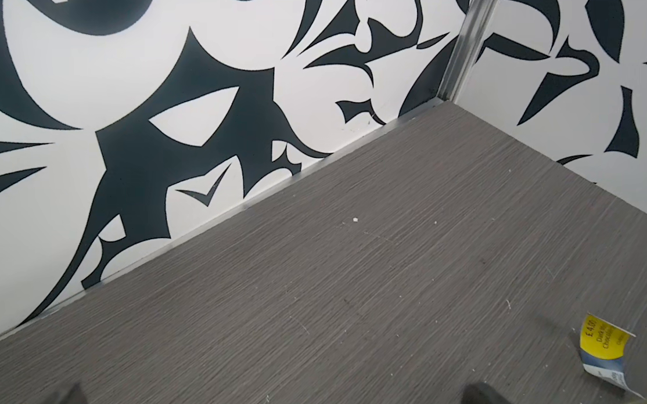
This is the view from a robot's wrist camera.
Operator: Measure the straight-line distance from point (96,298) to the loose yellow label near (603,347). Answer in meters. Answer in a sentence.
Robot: The distance from point (96,298) to the loose yellow label near (603,347) is 0.582 meters.
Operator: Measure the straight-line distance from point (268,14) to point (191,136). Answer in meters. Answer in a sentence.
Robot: The distance from point (268,14) to point (191,136) is 0.160 meters.
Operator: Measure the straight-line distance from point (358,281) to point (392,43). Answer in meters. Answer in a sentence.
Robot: The distance from point (358,281) to point (392,43) is 0.374 meters.
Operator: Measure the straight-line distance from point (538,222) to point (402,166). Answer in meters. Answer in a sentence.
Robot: The distance from point (538,222) to point (402,166) is 0.209 meters.
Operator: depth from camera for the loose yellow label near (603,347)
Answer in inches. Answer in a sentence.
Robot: The loose yellow label near (603,347) appears at a camera distance of 19.6 inches.
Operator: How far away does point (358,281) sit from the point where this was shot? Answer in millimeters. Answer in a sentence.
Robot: Looking through the camera, point (358,281) is about 512 millimeters away.
